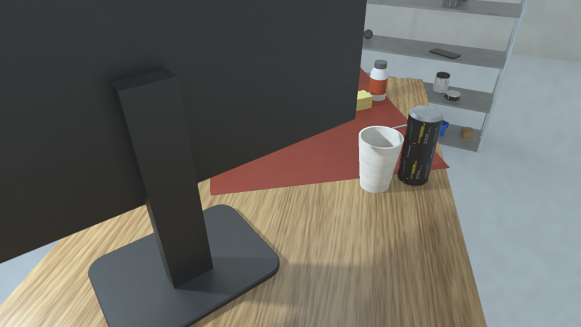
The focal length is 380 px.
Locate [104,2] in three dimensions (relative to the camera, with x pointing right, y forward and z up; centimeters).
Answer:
(-15.5, 31.9, 13.4)

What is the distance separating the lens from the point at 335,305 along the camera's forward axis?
0.48 metres

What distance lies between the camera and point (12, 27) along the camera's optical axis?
29.0 centimetres

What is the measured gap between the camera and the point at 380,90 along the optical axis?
0.93 metres

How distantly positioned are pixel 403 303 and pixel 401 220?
15.3 centimetres

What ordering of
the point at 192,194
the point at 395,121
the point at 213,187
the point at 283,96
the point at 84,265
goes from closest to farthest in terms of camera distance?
1. the point at 192,194
2. the point at 283,96
3. the point at 84,265
4. the point at 213,187
5. the point at 395,121

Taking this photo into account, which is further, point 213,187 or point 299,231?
point 213,187

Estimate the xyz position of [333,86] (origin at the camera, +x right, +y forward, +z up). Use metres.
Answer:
(0.060, 0.533, 0.107)

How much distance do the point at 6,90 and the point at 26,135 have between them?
1.63 inches

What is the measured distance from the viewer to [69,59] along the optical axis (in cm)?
32.2

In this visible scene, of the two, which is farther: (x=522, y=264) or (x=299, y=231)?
(x=522, y=264)

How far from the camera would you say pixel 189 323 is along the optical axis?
0.45m

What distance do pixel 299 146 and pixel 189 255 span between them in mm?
365

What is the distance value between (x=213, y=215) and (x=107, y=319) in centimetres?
20.3

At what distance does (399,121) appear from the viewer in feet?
2.82

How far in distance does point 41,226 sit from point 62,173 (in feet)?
0.19

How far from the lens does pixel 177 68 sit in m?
0.38

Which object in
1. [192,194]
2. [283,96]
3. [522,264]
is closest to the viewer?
[192,194]

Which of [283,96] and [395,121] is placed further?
[395,121]

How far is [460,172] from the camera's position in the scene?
2.06 metres

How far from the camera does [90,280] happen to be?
0.50 m

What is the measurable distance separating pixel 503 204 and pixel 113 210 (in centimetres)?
188.6

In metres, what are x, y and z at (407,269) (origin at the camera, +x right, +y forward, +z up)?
(0.159, 0.521, -0.144)
